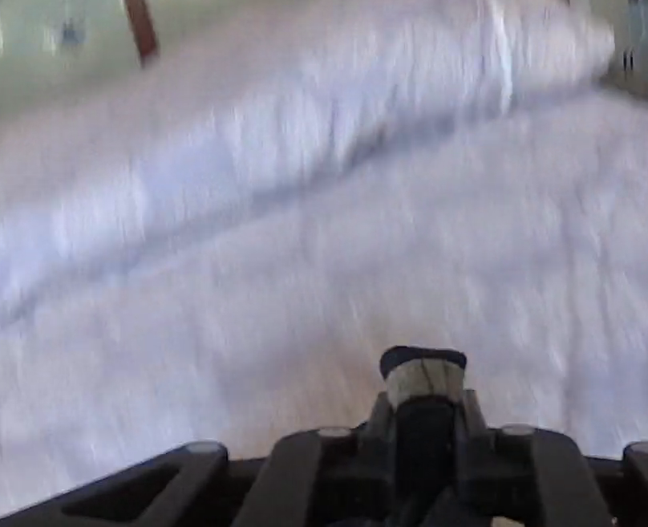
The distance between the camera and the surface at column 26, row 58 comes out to 175.1 centimeters.
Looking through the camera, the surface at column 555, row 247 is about 39.9 centimeters away.
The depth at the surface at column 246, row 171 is 62.9 centimeters.
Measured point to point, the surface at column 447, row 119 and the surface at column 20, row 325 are 52.3 centimeters apart.
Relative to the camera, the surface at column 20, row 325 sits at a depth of 54.6 centimeters.
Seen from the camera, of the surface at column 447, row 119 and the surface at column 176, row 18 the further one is the surface at column 176, row 18.
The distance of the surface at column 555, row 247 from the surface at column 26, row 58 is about 191.4 centimeters.
